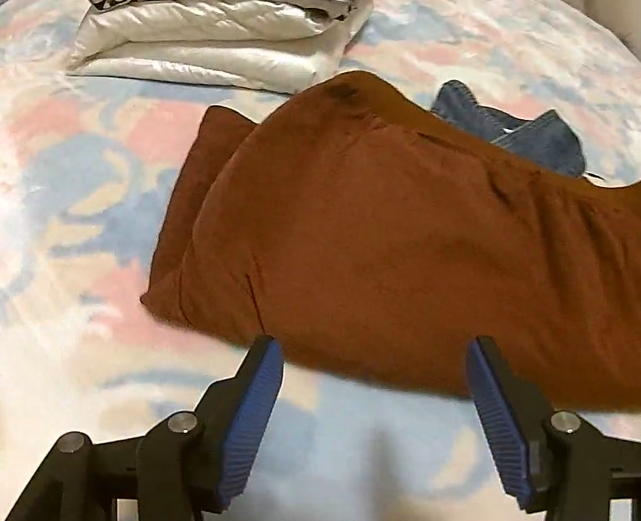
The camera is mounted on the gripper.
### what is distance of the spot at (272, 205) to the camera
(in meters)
0.251 m

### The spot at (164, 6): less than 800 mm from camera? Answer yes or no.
yes

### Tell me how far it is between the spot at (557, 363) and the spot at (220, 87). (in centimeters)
36.9 cm

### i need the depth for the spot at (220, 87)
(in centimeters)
36.8 cm

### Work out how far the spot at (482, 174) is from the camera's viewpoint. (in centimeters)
28.4 cm

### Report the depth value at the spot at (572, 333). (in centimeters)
21.0 cm

